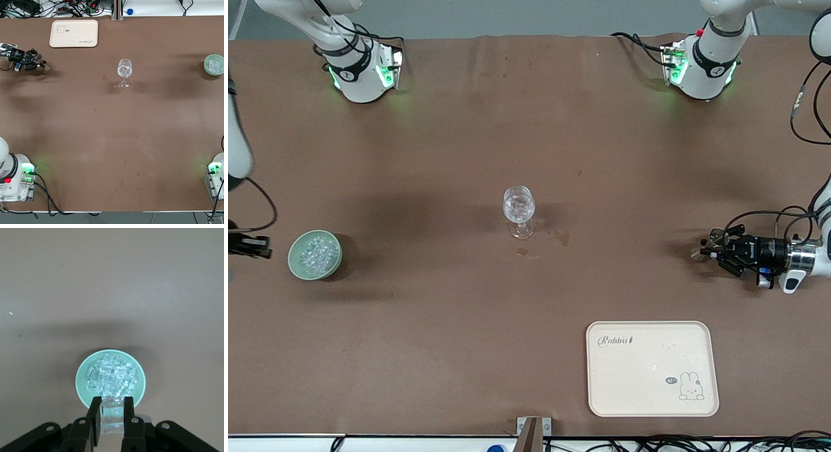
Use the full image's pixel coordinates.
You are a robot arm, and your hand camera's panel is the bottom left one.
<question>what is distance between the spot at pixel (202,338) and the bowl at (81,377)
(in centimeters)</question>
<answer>26.5</answer>
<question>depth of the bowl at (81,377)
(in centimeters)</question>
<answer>36.0</answer>
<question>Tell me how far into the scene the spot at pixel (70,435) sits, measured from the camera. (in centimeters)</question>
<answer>10.3</answer>
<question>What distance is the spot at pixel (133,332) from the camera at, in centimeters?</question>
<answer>37.9</answer>
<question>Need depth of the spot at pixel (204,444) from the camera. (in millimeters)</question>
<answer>89</answer>
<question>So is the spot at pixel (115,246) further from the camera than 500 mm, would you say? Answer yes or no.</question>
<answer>No.</answer>
